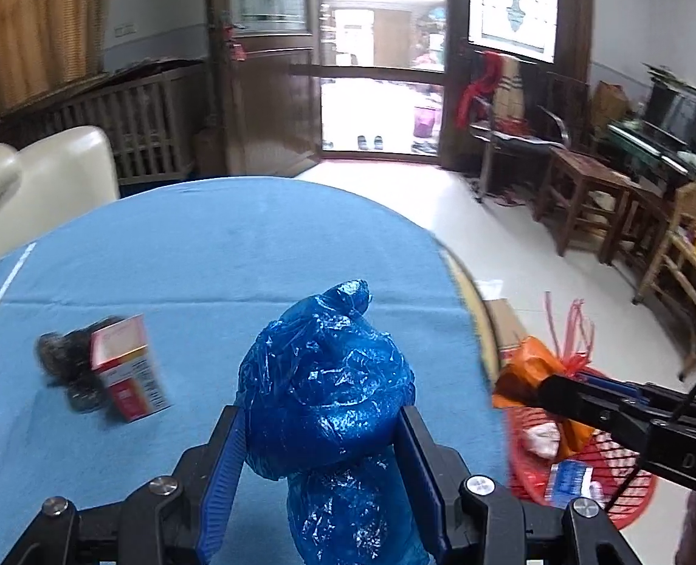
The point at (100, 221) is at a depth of 63.1 cm.
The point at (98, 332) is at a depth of 27.6 cm.
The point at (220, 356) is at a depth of 36.6 cm.
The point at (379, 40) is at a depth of 235.6 cm.
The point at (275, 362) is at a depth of 11.1 cm.
